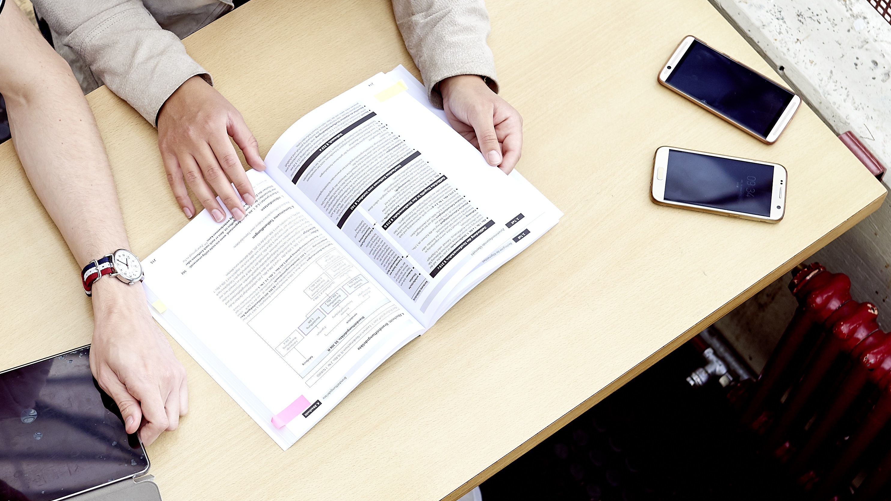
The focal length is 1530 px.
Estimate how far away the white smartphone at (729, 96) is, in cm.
202.3
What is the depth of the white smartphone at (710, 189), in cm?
196.0
